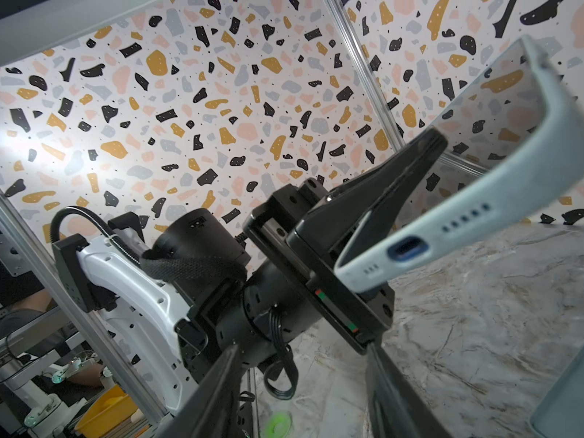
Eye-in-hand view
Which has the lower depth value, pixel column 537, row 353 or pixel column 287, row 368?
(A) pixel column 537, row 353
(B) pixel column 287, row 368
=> (B) pixel column 287, row 368
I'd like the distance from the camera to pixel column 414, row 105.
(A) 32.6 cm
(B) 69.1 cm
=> (B) 69.1 cm
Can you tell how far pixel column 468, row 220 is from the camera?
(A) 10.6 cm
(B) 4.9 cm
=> (B) 4.9 cm
